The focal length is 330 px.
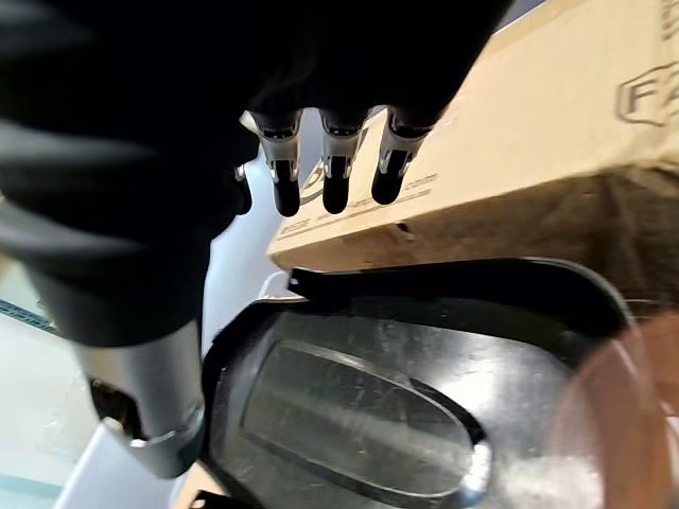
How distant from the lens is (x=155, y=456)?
0.08 meters

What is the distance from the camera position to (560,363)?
4.54 inches

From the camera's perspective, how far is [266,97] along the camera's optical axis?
0.06 m

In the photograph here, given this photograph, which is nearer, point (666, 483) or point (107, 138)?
point (107, 138)

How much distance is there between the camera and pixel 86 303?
0.06m

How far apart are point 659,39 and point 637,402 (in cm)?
12.4

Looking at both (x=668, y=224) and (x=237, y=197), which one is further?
(x=668, y=224)

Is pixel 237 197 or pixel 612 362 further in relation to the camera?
pixel 612 362

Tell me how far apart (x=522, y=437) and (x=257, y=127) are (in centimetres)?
14.3

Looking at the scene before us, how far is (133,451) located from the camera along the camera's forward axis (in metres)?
0.08

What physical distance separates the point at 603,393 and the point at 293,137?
0.14 meters

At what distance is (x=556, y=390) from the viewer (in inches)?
4.45

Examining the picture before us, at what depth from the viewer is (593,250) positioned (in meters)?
0.12

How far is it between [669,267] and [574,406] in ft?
0.20

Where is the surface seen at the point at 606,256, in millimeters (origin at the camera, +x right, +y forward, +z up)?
(102, 121, 5)

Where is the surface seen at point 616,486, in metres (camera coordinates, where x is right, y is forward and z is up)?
(0.090, 0.101, -0.066)

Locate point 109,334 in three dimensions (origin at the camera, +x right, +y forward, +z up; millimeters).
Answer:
(-38, 60, -11)

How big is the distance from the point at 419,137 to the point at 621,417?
0.367 feet

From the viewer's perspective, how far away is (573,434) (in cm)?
11.4

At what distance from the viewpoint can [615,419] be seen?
0.355 ft
